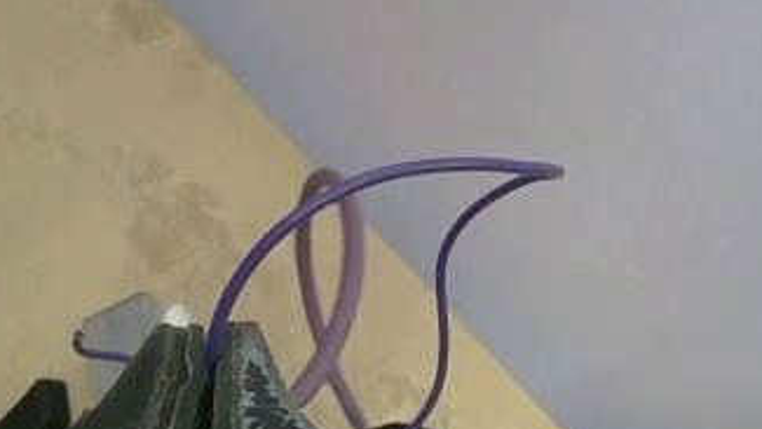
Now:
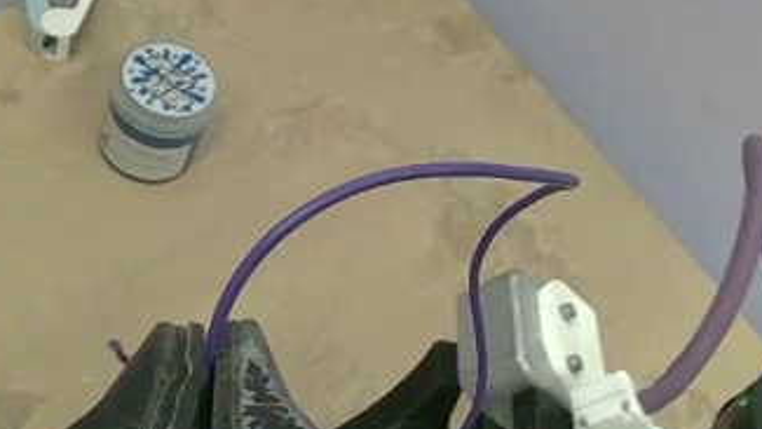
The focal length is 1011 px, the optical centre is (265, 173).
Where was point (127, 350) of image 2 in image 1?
out of view
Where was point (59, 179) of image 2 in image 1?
out of view
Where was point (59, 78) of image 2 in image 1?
out of view
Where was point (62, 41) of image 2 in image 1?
out of view
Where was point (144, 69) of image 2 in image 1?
out of view
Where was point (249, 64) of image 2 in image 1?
out of view
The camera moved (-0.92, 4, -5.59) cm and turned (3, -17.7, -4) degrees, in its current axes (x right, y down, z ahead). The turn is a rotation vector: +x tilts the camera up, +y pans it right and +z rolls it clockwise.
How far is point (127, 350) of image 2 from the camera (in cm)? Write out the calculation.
Same point in image 1: out of view, so can't triangulate
Depth by eye ~ 59.2 cm
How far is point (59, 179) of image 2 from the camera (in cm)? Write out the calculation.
Same point in image 1: out of view, so can't triangulate
Depth by eye ~ 64.4 cm
